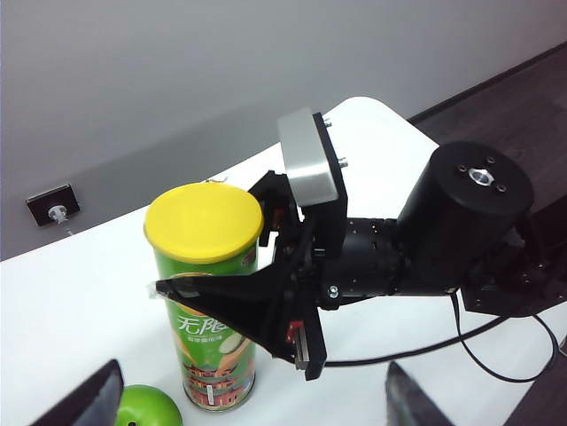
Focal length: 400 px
### Estimate the true distance between point 392,64 and point 384,199. Tell me briefly.
Somewhere around 87.7 centimetres.

### From the camera, how far is point 384,199? Tell me briefly.
56.6 centimetres.

### Tell me the distance between the camera and point 399,32. Tell me briefly.
Roughly 118.8 centimetres.

### depth from camera for point 35,189
Tell me briefly.
Close to 78.6 centimetres.

### How distant is point 297,273 from point 530,166? Tell me briefly.
Close to 173.8 centimetres.

